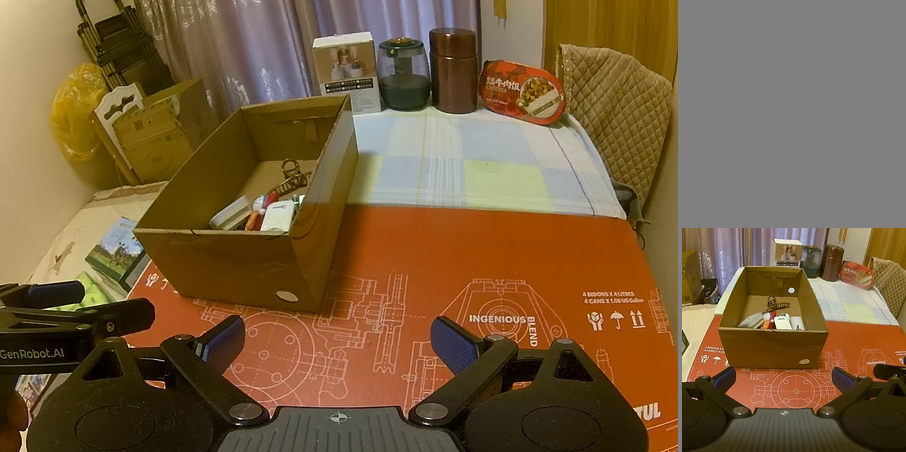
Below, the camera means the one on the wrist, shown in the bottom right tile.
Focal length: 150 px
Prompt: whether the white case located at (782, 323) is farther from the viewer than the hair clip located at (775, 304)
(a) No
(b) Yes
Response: (a)

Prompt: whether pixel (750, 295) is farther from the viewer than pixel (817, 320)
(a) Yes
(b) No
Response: (a)

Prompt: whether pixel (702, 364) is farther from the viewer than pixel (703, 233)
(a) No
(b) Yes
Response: (a)

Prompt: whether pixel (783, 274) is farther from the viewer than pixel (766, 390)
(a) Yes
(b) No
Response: (a)

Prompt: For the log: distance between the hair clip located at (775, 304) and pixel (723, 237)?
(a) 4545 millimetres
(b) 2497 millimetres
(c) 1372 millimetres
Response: (c)

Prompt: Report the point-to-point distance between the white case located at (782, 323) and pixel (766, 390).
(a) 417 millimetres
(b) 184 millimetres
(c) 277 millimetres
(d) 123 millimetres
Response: (b)

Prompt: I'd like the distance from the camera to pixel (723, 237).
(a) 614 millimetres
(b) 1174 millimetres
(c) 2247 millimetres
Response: (b)

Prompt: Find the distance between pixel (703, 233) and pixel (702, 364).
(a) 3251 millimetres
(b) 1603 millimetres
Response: (b)

